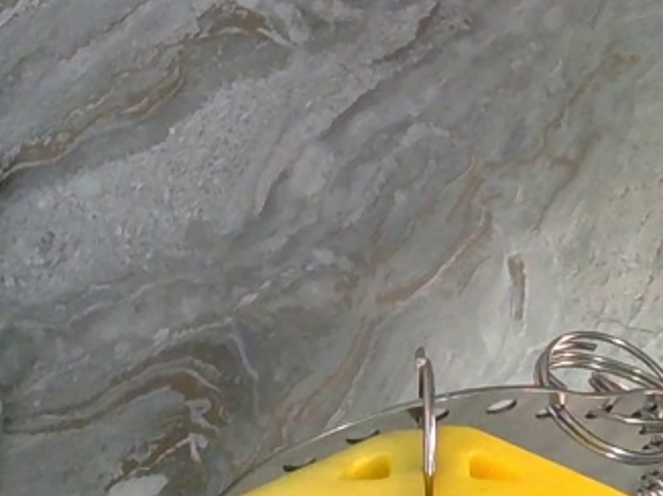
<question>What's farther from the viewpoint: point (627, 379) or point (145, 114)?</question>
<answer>Point (145, 114)</answer>
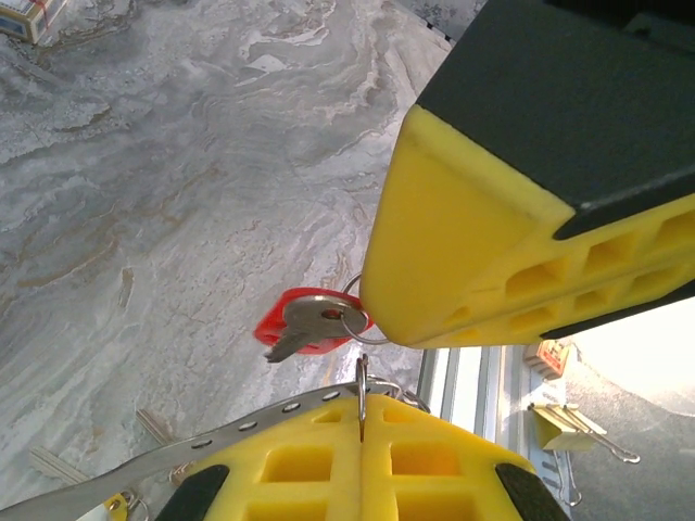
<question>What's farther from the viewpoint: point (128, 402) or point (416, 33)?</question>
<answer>Point (416, 33)</answer>
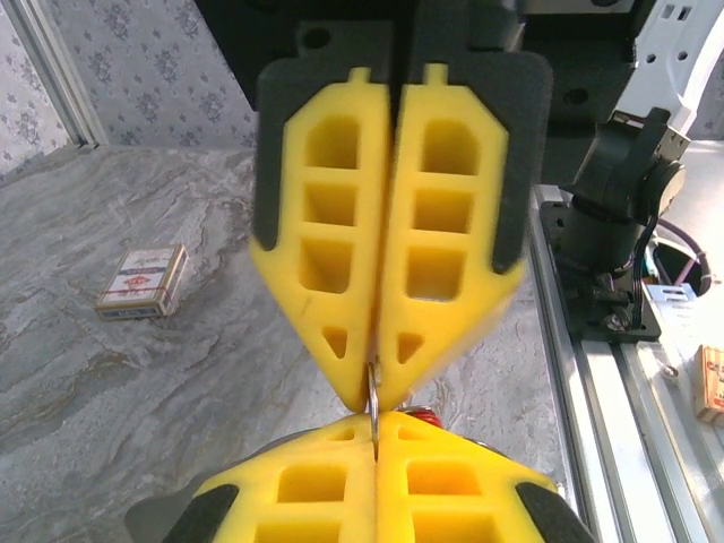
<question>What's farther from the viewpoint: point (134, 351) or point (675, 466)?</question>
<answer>Point (134, 351)</answer>
